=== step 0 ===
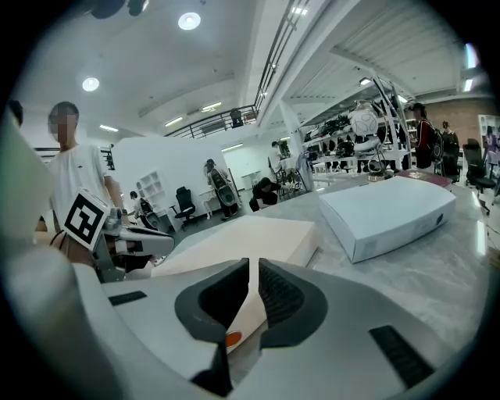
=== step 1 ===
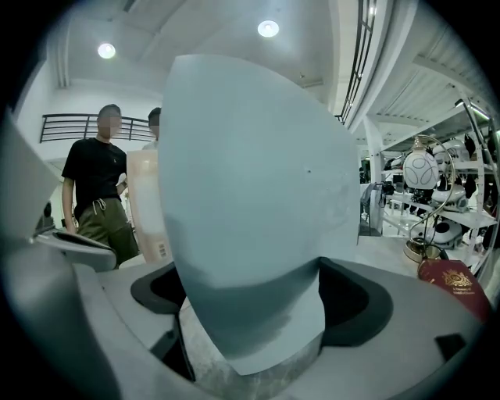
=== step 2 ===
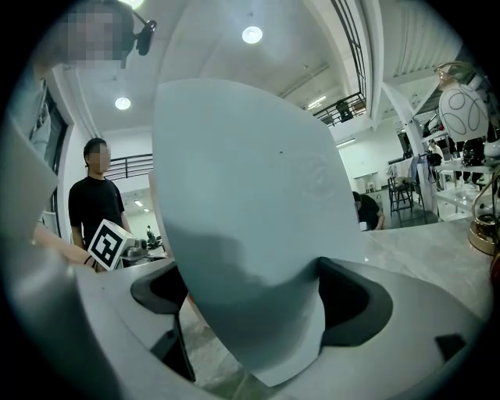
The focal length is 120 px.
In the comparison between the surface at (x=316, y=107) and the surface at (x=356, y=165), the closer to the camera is the surface at (x=356, y=165).
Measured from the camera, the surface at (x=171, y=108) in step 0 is 4.82 m away.
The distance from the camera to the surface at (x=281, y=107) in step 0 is 2.37 m.
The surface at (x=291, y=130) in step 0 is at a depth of 2.44 m.
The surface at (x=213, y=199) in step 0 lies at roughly 3.52 m from the camera.
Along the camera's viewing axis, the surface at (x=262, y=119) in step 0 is 3.89 m out.
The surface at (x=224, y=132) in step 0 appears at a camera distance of 4.44 m.
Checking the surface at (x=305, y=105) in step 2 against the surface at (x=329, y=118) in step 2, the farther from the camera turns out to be the surface at (x=305, y=105) in step 2.
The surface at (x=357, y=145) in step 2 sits 3.67 m from the camera.
